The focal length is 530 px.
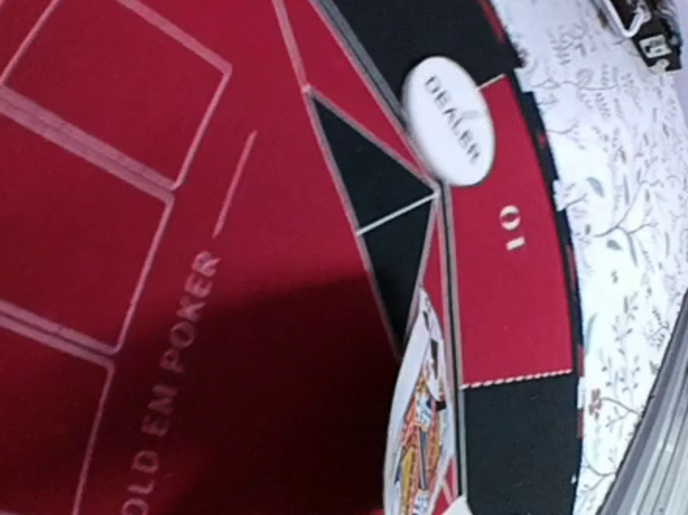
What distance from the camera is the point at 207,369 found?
0.111 metres

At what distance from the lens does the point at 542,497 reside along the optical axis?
199 mm

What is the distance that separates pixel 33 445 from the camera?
0.083 meters

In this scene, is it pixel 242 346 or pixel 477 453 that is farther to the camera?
pixel 477 453

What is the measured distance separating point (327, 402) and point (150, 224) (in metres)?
0.062

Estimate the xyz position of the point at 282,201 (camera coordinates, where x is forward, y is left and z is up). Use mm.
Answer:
(130, 15, 14)

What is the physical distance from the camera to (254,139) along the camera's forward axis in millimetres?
127

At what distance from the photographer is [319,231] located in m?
0.137

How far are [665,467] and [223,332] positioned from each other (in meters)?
0.384

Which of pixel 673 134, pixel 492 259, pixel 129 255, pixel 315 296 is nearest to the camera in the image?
pixel 129 255

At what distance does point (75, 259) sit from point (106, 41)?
4.8 centimetres

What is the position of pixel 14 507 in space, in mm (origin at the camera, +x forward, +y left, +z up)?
(78, 62, -45)

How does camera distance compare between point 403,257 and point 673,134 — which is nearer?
point 403,257

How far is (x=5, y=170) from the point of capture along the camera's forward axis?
3.41 inches

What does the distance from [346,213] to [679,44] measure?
450mm

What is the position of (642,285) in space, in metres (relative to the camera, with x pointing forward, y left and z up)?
(0.323, -0.203, -0.018)

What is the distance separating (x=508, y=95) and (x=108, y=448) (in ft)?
0.658

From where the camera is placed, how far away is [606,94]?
32.6cm

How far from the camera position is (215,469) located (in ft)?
0.355

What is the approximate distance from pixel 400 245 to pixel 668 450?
0.341 metres

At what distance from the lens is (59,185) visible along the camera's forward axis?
0.309 ft

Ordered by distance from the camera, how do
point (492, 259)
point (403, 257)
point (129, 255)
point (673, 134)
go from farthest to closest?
1. point (673, 134)
2. point (492, 259)
3. point (403, 257)
4. point (129, 255)
